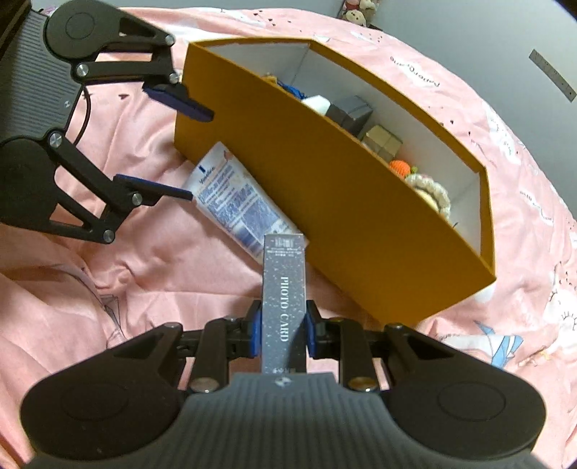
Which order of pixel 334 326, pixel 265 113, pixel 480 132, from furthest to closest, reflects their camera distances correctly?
pixel 480 132 → pixel 265 113 → pixel 334 326

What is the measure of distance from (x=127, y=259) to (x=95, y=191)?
0.13 m

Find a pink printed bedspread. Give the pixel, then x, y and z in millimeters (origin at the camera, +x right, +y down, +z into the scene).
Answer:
(414, 86), at (353, -423, 577)

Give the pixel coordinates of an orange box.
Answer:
[324, 201]

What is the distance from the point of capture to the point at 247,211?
0.21m

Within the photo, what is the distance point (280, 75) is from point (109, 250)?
1.007 ft

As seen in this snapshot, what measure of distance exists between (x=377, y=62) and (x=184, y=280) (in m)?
0.71

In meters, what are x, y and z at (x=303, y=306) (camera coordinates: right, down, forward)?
(0.010, 0.030, 0.128)

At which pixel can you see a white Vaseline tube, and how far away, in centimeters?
[234,201], 20.4 centimeters

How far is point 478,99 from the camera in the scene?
24.60 inches

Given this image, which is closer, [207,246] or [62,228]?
[62,228]

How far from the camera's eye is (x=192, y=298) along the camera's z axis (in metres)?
0.21

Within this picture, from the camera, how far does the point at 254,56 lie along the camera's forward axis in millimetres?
252

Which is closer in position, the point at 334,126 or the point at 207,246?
the point at 334,126

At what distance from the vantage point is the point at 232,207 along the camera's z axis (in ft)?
0.67

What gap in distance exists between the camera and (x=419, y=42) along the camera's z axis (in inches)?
57.31

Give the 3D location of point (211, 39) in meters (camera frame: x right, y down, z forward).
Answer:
(-0.065, -0.183, 0.186)

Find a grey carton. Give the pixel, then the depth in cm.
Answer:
(284, 303), 12.9 cm

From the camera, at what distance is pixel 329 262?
0.721 feet

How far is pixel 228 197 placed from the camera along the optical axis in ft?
0.67

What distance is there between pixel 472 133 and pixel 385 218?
23.97 inches
